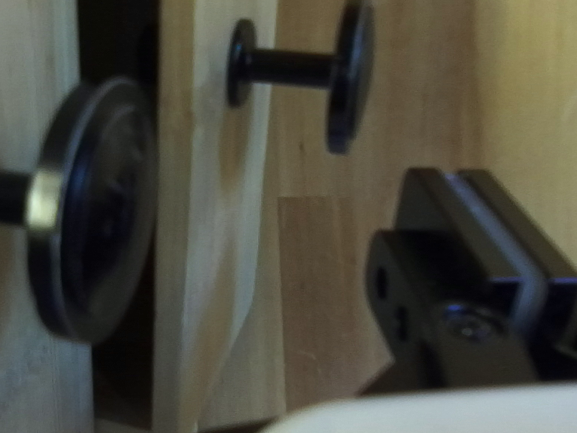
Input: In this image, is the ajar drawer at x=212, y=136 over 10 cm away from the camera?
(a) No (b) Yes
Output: (b) Yes
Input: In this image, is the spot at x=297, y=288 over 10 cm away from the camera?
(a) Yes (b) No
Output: (a) Yes
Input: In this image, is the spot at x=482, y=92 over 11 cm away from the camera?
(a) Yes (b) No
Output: (a) Yes
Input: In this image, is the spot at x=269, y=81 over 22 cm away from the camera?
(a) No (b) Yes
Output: (a) No
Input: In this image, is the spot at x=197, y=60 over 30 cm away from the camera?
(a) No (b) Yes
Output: (a) No
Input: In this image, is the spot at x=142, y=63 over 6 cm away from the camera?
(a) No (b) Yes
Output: (b) Yes
